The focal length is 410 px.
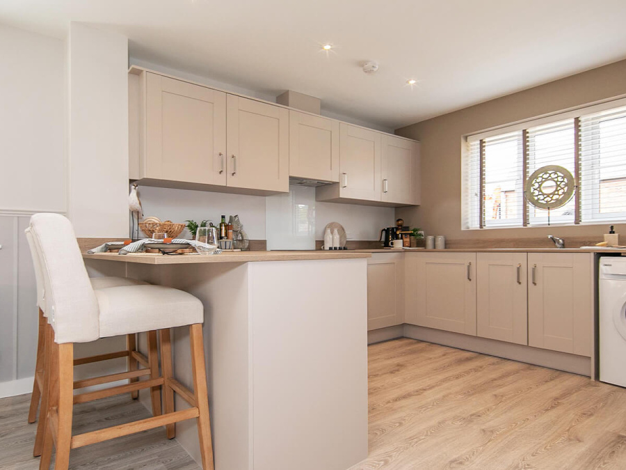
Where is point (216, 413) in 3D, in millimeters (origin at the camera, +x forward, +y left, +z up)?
(1577, 382, -705)

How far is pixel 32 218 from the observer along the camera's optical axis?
1323mm

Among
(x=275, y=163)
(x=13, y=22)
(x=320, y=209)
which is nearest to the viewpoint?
(x=13, y=22)

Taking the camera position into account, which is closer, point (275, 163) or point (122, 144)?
point (122, 144)

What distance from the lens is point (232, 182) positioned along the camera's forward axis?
3146 mm

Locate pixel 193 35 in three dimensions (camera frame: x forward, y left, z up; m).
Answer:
(2.68, 0.81, 1.34)

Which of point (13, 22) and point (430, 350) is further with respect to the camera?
point (430, 350)

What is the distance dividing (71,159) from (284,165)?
163cm

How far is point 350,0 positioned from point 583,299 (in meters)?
2.54

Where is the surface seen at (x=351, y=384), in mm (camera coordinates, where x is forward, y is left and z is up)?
(1707, -157, -624)

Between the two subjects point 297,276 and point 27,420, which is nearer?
point 297,276

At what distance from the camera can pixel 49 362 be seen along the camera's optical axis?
5.38ft

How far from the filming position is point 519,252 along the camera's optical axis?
3335 mm

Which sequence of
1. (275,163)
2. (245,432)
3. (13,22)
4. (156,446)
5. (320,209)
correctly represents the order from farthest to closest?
(320,209), (275,163), (13,22), (156,446), (245,432)

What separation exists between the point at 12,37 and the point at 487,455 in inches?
141

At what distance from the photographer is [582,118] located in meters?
3.59

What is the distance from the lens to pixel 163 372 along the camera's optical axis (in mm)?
1877

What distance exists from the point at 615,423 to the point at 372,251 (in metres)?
2.09

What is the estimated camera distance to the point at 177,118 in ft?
9.30

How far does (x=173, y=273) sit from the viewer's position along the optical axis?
6.43ft

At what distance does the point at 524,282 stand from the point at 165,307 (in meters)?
2.88

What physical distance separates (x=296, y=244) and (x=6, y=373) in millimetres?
2526

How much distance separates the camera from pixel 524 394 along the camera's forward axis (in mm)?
2612
